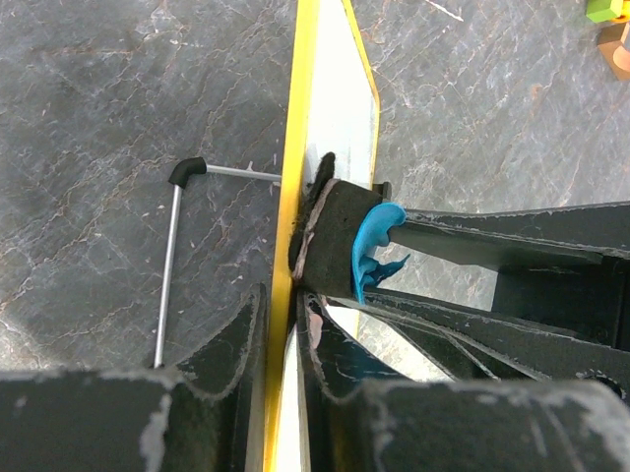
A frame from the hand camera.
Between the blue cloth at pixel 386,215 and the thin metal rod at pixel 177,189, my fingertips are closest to the blue cloth.
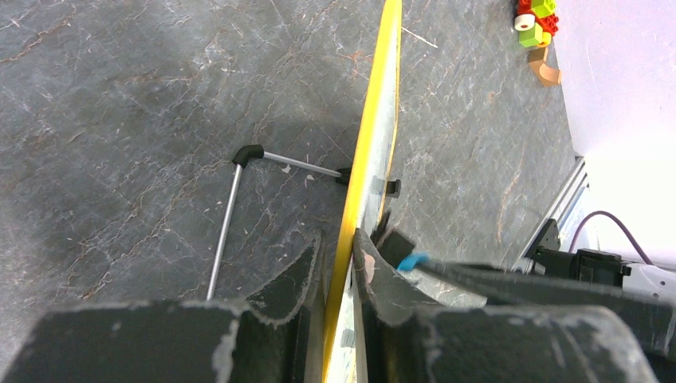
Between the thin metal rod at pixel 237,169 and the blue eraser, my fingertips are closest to the blue eraser.
